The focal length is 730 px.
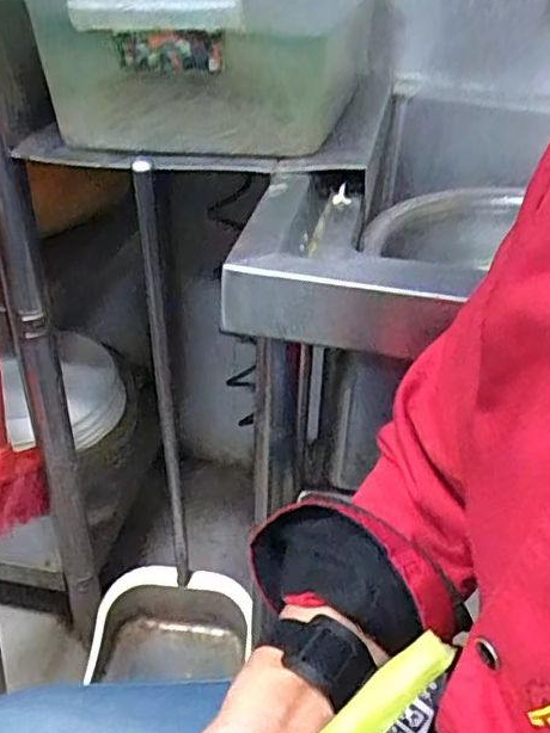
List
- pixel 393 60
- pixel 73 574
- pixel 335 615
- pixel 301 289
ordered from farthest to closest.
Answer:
pixel 73 574 → pixel 393 60 → pixel 301 289 → pixel 335 615

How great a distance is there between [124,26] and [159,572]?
82.1cm

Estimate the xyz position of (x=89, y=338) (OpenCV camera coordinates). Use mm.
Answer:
(-318, -47, 1243)

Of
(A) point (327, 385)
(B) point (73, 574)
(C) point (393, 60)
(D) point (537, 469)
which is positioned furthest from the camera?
(B) point (73, 574)

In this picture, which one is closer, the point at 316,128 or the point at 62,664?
the point at 316,128

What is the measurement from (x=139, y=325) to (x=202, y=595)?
1.647ft

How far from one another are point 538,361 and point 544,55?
0.852 meters

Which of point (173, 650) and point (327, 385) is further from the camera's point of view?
point (173, 650)

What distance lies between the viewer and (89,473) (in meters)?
1.102

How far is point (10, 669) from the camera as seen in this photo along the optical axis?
42.86 inches

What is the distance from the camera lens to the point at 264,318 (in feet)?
1.596

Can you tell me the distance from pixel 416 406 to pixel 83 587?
0.825 meters

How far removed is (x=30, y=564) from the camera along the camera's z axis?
1.051 metres

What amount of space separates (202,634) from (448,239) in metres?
0.727

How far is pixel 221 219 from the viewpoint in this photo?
114.1cm

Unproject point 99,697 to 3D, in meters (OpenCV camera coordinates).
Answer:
(-0.128, 0.242, 0.518)

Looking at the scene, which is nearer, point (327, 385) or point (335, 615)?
point (335, 615)

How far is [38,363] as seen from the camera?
0.919 metres

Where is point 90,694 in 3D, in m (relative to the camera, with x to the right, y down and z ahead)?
(-0.135, 0.240, 0.518)

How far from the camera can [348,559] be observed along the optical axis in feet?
1.296

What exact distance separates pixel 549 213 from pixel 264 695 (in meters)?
0.258

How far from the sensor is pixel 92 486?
111.9 centimetres

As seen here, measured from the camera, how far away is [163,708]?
0.510 metres
